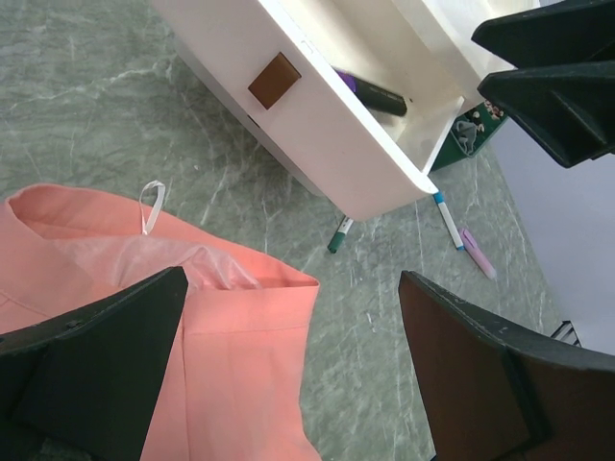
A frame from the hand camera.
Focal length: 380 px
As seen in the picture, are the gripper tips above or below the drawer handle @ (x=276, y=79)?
below

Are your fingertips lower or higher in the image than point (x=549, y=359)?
higher

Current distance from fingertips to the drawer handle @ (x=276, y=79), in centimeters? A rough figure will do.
roughly 16 centimetres

